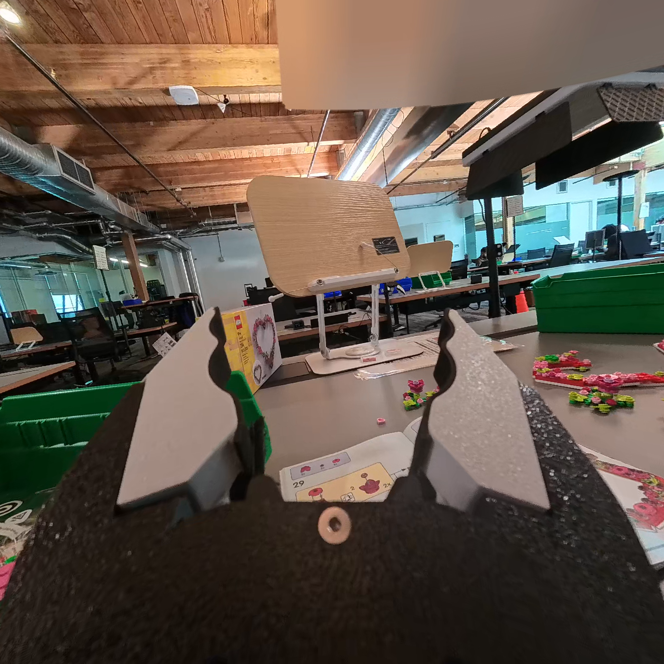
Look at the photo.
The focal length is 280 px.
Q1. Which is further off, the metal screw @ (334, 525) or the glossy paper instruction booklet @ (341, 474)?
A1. the glossy paper instruction booklet

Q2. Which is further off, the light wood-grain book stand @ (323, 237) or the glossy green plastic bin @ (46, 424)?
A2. the light wood-grain book stand

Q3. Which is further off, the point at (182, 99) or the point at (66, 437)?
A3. the point at (182, 99)

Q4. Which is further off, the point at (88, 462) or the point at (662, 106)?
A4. the point at (662, 106)

